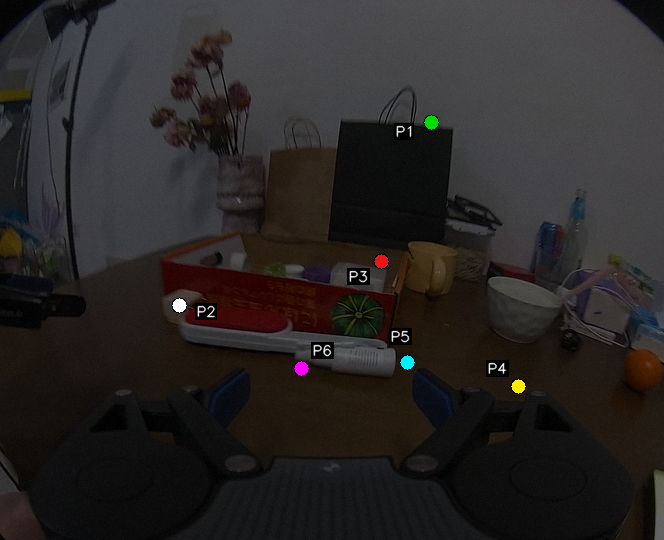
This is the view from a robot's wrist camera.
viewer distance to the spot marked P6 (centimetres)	30.6
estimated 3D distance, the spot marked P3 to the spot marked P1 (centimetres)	40.0
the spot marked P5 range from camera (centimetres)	32.8
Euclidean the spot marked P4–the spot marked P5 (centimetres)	13.2
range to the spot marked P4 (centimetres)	28.7
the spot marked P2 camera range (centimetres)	35.2
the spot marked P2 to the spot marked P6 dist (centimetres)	17.6
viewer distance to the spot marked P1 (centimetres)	62.7
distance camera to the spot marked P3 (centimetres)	53.0
